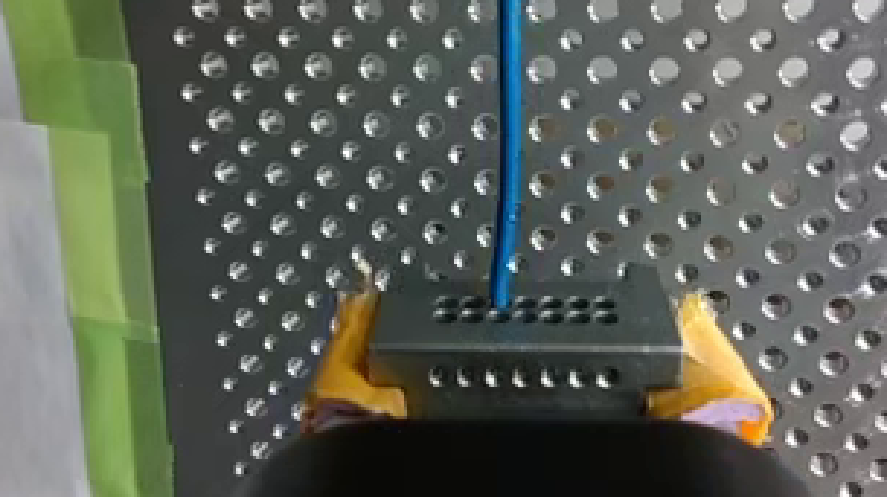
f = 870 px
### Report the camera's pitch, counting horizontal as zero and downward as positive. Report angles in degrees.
63°

